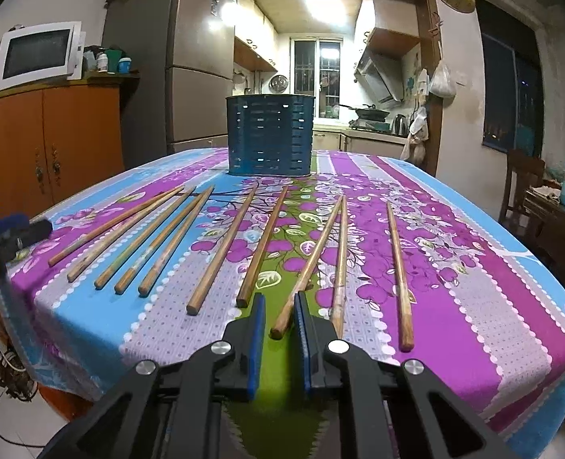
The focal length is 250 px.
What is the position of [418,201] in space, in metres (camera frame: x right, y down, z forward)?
(0.200, -0.043, 0.321)

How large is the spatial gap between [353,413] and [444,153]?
1.68 metres

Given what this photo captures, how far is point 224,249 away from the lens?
0.18 metres

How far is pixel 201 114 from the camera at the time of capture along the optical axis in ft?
3.47

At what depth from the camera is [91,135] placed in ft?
2.31

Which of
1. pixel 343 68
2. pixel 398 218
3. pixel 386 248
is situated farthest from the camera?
pixel 343 68

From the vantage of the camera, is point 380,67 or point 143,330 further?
point 380,67

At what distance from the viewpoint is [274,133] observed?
14.75 inches

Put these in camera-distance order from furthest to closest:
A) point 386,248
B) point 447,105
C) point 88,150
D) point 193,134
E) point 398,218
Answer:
point 447,105, point 193,134, point 88,150, point 398,218, point 386,248

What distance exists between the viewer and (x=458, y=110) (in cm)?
113.5

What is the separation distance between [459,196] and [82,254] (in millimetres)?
571

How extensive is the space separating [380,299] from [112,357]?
0.16m

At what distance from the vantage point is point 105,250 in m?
0.18

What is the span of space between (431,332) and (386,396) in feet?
0.22

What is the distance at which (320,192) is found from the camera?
0.33 m

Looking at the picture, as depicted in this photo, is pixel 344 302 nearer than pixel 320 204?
Yes

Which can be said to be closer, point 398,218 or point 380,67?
point 398,218

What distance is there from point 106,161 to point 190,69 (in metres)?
0.55

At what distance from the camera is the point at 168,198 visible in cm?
30.7

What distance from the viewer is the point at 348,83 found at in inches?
121.65

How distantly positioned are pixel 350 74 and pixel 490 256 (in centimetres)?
374.2

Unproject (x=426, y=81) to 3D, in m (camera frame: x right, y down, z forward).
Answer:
(0.930, -0.978, 1.180)

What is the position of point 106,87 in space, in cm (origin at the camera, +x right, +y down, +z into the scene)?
(-73.5, -61.6, 70.7)
